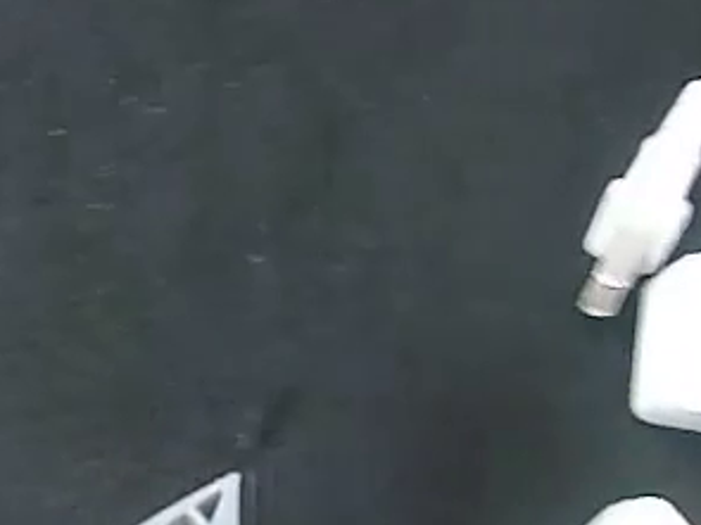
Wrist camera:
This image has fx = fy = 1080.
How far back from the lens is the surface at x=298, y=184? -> 21.6 centimetres.
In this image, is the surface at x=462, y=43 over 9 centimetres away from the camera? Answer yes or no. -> Yes.
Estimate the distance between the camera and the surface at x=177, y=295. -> 20.8 centimetres.
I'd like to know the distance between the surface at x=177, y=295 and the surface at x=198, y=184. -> 2.3 centimetres.
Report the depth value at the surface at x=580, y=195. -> 22.1 centimetres.
